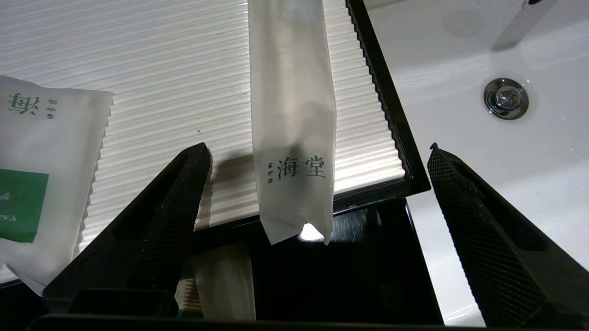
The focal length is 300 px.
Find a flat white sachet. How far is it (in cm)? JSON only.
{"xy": [41, 174], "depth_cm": 11.4}
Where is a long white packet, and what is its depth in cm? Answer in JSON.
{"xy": [292, 138], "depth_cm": 12.7}
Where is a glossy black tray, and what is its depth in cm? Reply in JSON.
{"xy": [349, 271], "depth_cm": 17.4}
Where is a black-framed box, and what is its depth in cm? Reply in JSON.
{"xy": [391, 123], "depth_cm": 13.9}
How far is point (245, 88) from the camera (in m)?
0.14
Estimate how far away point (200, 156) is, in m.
0.11
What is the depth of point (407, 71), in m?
0.34
